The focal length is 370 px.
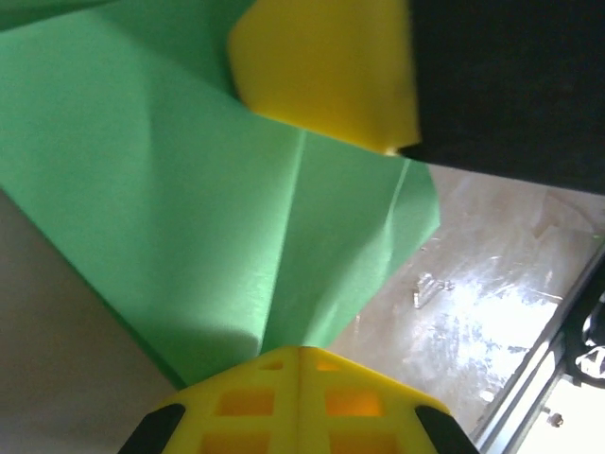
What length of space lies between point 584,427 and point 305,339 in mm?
361

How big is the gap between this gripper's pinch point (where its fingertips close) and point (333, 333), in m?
0.021

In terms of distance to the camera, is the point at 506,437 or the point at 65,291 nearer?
the point at 65,291

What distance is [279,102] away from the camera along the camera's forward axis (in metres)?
0.069

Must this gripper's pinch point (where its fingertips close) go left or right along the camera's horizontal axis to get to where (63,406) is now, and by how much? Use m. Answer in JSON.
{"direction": "left", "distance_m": 0.046}

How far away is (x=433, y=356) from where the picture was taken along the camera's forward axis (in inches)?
5.93

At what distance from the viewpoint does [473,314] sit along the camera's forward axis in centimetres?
16.5

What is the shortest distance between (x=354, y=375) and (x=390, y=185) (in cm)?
6.0

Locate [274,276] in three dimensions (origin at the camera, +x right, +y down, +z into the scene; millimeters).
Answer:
(-5, 12, 94)

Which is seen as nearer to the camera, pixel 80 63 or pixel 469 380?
pixel 80 63

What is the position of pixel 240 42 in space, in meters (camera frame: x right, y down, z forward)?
(-0.011, -0.035, 0.070)

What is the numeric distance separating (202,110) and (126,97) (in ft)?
0.048

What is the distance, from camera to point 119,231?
0.070 meters

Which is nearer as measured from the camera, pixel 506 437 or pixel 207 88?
pixel 207 88

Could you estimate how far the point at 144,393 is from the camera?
80mm

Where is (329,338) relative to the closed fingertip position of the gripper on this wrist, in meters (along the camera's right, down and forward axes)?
(0.009, -0.002, 0.016)

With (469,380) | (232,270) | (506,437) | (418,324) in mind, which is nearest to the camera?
(232,270)

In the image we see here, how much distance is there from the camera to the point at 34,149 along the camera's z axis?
0.060m

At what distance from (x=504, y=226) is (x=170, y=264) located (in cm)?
15.1

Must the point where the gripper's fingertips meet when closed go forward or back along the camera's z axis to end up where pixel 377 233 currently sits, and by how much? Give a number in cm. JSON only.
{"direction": "forward", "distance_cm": 2.0}

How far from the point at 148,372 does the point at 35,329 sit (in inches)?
0.95

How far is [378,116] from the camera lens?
5.4 cm

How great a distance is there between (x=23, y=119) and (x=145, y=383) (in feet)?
0.184

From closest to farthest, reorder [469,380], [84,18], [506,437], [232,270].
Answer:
[84,18] → [232,270] → [469,380] → [506,437]

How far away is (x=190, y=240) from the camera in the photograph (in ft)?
0.259

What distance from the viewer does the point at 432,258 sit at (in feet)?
0.450

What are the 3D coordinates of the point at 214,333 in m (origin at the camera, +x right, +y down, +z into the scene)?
(-0.019, 0.024, 0.086)
